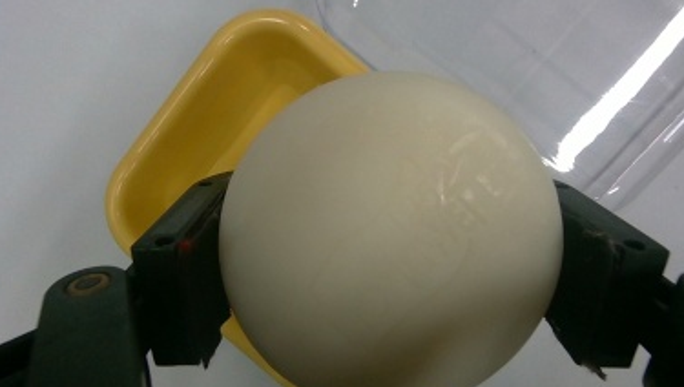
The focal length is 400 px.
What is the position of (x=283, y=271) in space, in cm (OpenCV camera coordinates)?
(-1.1, 1.4, 7.2)

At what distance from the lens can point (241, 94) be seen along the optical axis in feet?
0.466

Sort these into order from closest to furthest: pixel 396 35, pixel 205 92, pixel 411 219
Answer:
pixel 411 219, pixel 205 92, pixel 396 35

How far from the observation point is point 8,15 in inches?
6.25

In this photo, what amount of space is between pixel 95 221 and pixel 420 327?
0.506 feet

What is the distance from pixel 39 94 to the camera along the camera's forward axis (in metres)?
0.162

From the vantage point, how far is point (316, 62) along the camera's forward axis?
124 millimetres

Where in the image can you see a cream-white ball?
(393, 241)

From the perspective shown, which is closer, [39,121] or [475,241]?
[475,241]

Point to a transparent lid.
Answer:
(538,50)

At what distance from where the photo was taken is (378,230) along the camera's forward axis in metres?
0.068

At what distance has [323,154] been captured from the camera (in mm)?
70

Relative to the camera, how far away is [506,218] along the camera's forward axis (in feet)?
0.228

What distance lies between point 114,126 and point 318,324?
0.137 metres

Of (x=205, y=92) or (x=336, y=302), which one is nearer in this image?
(x=336, y=302)

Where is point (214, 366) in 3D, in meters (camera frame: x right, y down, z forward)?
(-0.055, 0.075, 0.172)

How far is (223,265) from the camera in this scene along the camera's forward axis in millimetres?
80

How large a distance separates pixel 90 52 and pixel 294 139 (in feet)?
0.441

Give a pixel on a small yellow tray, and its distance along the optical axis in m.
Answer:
(201, 112), 0.133 m
